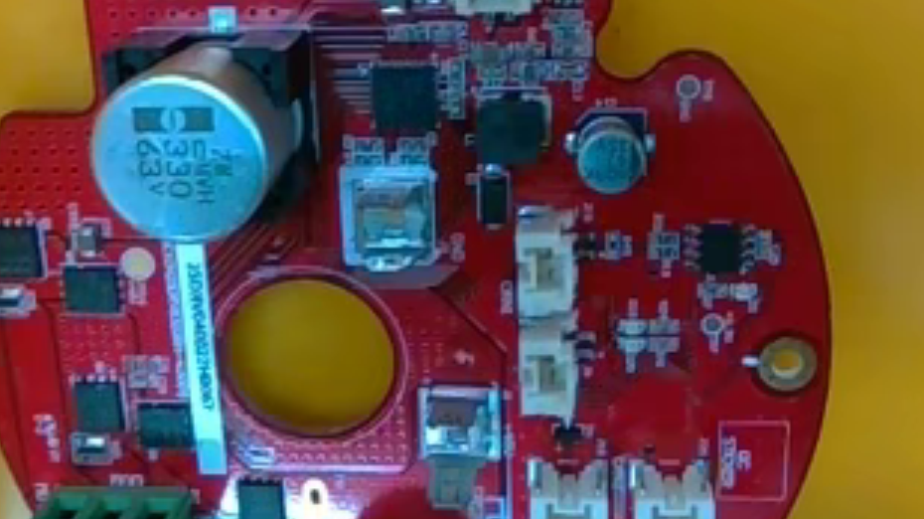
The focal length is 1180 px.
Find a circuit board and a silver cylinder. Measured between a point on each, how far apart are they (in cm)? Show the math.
Circuit board: pixel (594, 338), depth ≈ 12.1 cm
Silver cylinder: pixel (186, 147), depth ≈ 10.1 cm
Difference across the image ≈ 4.2 cm
Depth difference = 12.1 − 10.1 = 2.0 cm
Total distance = √(difference across the image² + depth difference²) = √(4.2² + 2.0²) = 4.7 cm
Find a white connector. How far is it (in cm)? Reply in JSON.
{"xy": [684, 511], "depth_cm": 12.3}
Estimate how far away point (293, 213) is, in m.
0.118
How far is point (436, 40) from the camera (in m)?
0.114
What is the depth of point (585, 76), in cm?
11.4
